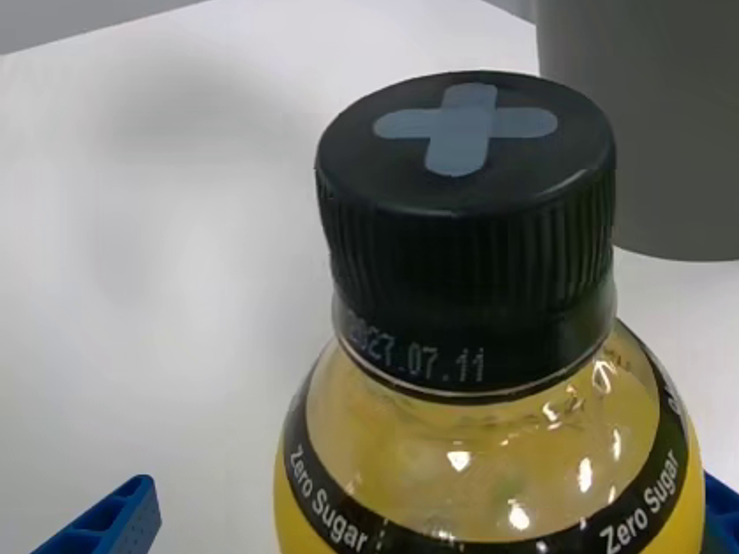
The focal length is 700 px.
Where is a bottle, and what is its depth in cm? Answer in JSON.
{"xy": [492, 523], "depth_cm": 7.7}
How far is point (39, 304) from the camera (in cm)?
38.1
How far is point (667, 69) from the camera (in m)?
0.294
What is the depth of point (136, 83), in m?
0.607
